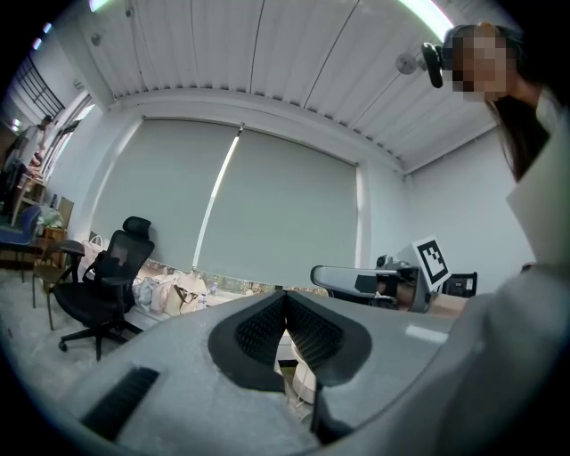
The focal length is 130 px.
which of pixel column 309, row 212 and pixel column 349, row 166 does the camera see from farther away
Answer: pixel column 349, row 166
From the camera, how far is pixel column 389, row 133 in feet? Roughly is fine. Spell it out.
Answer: five feet
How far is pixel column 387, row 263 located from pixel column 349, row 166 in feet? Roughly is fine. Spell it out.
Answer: seven feet
